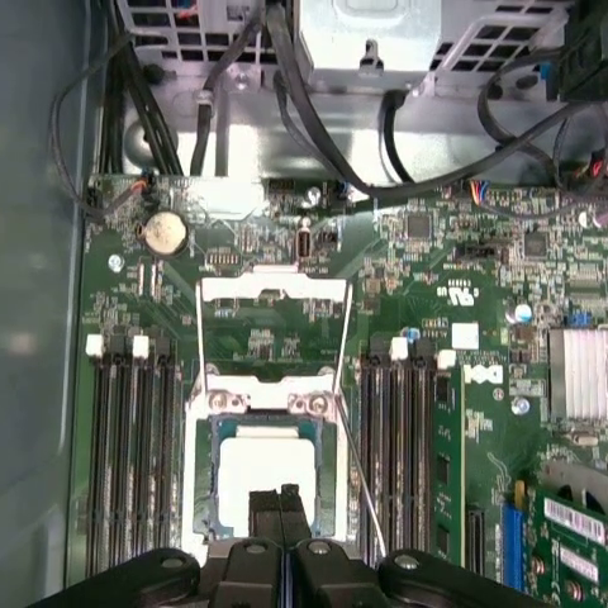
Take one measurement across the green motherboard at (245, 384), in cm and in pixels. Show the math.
Physical size ≈ 22.7 cm
Endpoints: (76, 377), (552, 397)
Size in the image = √((552 - 76)² + (397 - 377)²) = 476 px
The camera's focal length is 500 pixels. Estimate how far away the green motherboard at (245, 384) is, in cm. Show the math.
Distance from the camera = focal length × physical size / size in the image = 500 × 22.7 / 476 = 23.8 cm
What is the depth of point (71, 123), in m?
0.23
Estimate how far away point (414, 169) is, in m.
0.26
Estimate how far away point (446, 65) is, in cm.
25.3
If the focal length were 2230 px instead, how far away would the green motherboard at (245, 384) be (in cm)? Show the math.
Distance from the camera = focal length × physical size / size in the image = 2230 × 22.7 / 476 = 106.3 cm
